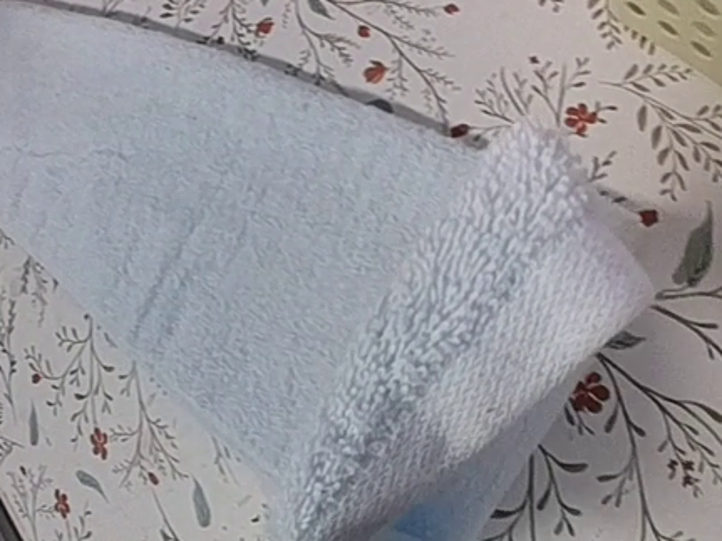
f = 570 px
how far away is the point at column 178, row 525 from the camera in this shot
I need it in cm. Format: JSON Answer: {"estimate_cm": 27.0}
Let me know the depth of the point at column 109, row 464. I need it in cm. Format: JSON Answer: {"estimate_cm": 29.6}
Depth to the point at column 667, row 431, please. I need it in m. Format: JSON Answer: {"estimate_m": 0.184}
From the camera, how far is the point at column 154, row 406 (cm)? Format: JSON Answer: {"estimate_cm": 28.5}
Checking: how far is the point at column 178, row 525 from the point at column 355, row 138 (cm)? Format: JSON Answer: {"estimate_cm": 21.6}
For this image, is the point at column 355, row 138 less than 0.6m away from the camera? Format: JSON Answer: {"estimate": true}
